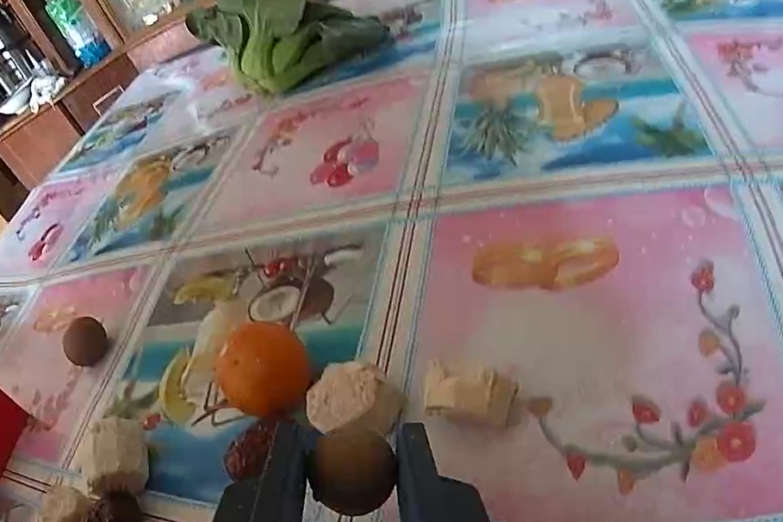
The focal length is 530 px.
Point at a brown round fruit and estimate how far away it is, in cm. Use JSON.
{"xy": [354, 469], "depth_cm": 10.8}
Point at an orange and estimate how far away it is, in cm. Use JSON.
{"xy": [264, 367], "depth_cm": 16.9}
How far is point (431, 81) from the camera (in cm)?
30.6
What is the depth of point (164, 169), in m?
0.39
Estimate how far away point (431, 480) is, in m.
0.10
